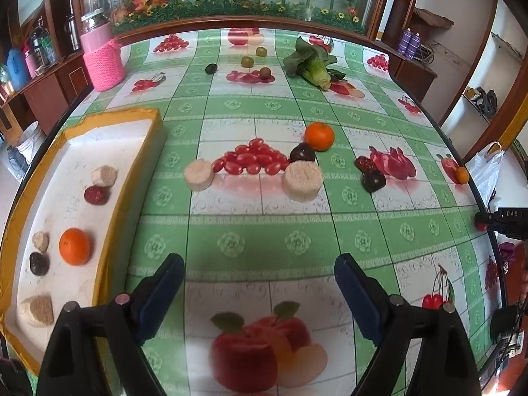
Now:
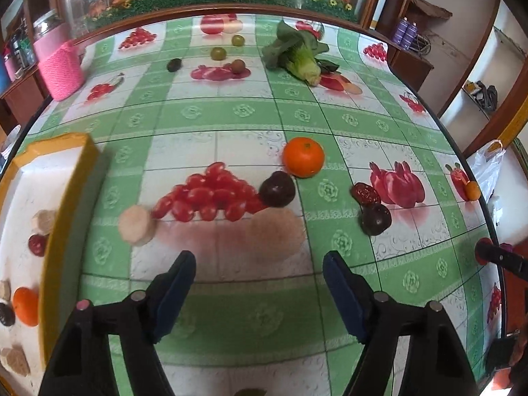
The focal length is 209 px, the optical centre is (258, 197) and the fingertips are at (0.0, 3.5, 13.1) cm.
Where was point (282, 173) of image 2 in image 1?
[305, 143]
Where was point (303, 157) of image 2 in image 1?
[320, 135]
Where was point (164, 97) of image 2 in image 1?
[208, 93]
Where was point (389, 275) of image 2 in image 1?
[388, 223]
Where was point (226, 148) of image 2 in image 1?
[262, 130]
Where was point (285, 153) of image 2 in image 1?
[306, 133]
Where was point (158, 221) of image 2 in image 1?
[215, 174]
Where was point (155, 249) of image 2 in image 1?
[212, 193]
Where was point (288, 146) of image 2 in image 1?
[308, 129]
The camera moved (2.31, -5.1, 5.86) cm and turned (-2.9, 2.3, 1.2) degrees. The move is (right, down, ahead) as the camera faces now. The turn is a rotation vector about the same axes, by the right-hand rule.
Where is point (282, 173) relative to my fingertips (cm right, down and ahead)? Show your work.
In image 1: (305, 143)
Lens distortion: small
With the camera's turn undone = (305, 143) rotated by (2.9, -2.3, -1.2) degrees = (296, 131)
Shift in y = 131 − 173 = -42 px
Pixels from centre = 131 − 197 = -66 px
Depth = (focal length × move down − pixels from centre × move ahead) / shift = (209 × (-5.1) − (-66) × 5.86) / (-42) = (-1065.9 − (-386.76)) / (-42) = -679.14 / (-42) = 16.2 cm
Right of the camera = (x − centre x) × depth / focal length = (282 − 258) × 16.2 / 209 = 1.9 cm
Down from the camera = (y − centre y) × depth / focal length = (173 − 197) × 16.2 / 209 = -1.9 cm
Offset = (right, down, depth) − fingertips = (1.9, -1.9, 16.2) − (0.0, 3.5, 13.1) = (1.9, -5.4, 3.1) cm
Between the fingers? no
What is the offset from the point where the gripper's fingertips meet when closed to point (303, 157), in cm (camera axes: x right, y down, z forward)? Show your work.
In image 1: (320, 135)
Lens distortion: too large to triangulate
Depth ≈ 15.9 cm
Right of the camera ≈ 3.5 cm
Down from the camera ≈ -3.2 cm
Offset = (right, down, depth) − fingertips = (3.5, -3.2, 15.9) − (0.0, 3.5, 13.1) = (3.5, -6.7, 2.8) cm
Between the fingers? no
